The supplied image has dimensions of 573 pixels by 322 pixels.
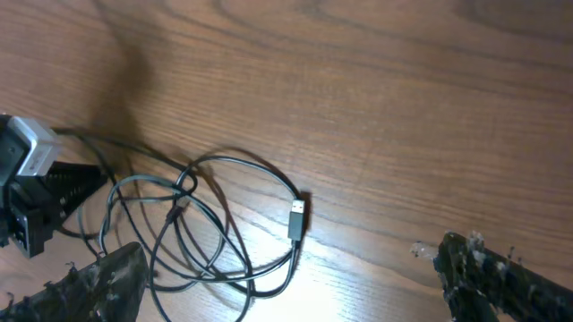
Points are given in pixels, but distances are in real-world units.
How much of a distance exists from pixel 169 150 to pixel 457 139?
0.981 feet

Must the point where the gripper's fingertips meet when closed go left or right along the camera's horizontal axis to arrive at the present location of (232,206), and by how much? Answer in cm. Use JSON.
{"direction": "left", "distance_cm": 5.7}

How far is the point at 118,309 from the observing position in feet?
0.271

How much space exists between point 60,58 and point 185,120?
21.7cm

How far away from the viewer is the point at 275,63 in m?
0.295

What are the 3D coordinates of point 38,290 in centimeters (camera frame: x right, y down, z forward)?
(-37.3, 19.9, 43.8)

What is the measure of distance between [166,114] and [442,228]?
0.312m

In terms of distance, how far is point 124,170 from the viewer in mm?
367

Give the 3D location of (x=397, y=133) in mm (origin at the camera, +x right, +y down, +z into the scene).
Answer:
(103, -24, 263)

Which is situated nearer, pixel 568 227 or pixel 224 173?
pixel 568 227

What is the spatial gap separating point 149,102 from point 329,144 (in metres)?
0.222

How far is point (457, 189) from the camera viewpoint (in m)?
0.251

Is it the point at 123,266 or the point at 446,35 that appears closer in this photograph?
the point at 123,266

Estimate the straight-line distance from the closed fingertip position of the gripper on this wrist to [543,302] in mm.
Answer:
64

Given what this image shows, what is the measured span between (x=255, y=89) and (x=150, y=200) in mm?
190

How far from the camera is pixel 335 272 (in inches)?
11.44

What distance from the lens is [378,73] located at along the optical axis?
26.5 cm

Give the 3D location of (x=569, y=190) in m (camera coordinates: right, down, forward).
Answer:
(0.225, 0.024, 0.227)

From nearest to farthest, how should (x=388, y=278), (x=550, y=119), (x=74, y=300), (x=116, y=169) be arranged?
(x=74, y=300), (x=550, y=119), (x=388, y=278), (x=116, y=169)

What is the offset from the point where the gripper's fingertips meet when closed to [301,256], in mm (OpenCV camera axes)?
(18, 65, 206)

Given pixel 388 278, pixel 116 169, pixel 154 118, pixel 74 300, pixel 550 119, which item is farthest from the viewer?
pixel 116 169

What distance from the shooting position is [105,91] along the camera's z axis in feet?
1.207

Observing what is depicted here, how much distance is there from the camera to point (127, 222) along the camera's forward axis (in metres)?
0.372

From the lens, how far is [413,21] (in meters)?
0.252

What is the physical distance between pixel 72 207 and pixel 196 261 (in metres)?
0.155

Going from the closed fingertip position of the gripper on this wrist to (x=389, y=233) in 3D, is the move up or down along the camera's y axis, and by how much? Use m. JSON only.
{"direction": "down", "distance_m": 0.034}
